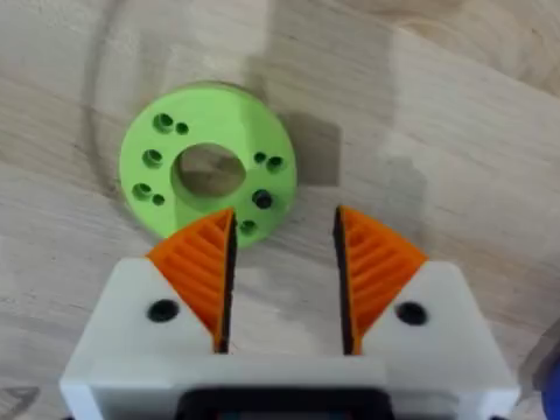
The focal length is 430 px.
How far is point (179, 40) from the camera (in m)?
0.204
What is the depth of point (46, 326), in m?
0.275
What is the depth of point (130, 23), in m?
0.200
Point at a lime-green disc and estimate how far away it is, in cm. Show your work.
Position in the image: (209, 112)
Opposite edges: (121, 151), (295, 172)
Apparent size = sqrt((295 - 121)^2 + (172 - 151)^2) = 175 px
True size ≈ 8.5 cm
Distance = focal length * true size / apparent size = 430 * 8.5 / 175 = 20.9 cm
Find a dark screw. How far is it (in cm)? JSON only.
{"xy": [261, 196], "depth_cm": 21.7}
